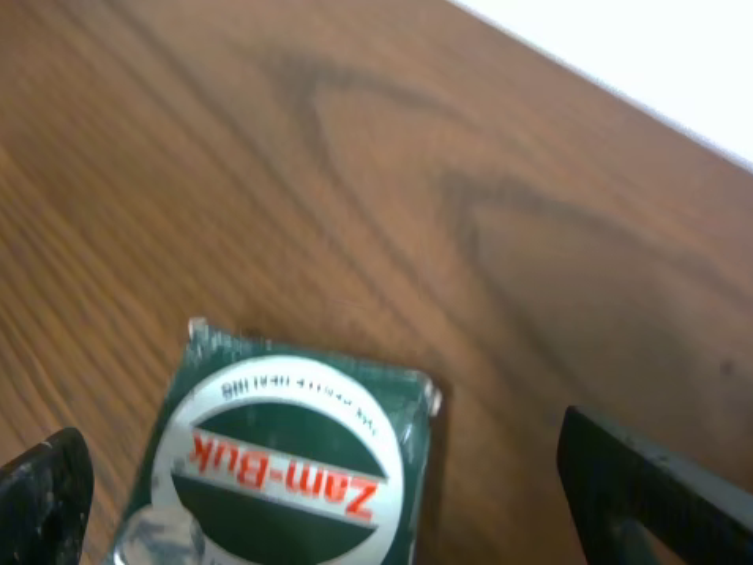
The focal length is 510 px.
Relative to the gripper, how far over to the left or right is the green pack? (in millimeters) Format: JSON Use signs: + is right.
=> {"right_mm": -5}
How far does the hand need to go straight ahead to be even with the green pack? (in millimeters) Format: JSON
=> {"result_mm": 17}
